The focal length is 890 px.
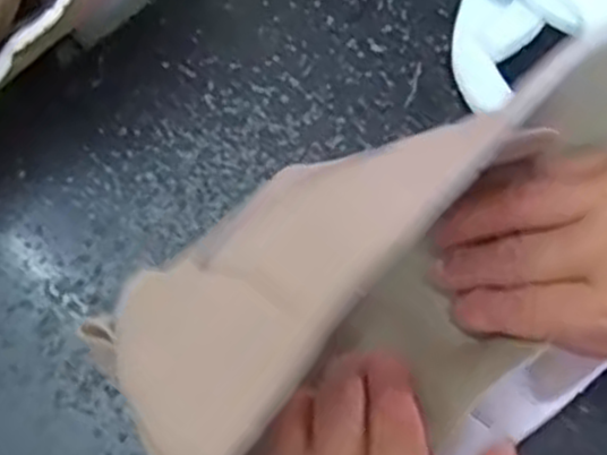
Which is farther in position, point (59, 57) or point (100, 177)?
point (59, 57)

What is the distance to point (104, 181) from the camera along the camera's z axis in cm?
39.6

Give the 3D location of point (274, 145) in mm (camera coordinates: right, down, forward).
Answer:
(-13, -37, 399)

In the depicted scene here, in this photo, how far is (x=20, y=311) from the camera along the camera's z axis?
14.54 inches

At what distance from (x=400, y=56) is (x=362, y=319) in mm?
134

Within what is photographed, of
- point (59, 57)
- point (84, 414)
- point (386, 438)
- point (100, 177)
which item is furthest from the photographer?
point (59, 57)

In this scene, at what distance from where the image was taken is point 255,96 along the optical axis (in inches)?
16.18

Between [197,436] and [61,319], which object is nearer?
[197,436]

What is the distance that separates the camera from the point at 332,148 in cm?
39.7

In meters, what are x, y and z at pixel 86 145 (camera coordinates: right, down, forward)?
(-0.099, -0.037, 0.404)

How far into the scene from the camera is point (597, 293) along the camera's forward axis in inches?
11.23

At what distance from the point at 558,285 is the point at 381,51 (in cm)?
16.7

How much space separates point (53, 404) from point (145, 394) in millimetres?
94

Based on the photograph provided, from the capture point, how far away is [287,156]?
39.7 cm

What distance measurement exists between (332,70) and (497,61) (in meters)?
0.08

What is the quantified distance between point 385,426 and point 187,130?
0.570 feet

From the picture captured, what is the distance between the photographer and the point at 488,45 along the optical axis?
39.8 cm

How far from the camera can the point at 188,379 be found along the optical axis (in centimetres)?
26.7

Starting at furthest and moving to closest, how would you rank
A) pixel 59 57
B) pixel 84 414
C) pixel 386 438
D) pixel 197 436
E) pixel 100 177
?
pixel 59 57 → pixel 100 177 → pixel 84 414 → pixel 386 438 → pixel 197 436

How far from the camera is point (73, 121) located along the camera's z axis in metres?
0.41

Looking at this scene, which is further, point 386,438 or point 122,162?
point 122,162

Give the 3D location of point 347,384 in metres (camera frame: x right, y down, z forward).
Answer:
(0.015, 0.055, 0.312)

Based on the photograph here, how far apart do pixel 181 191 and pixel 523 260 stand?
0.16 metres
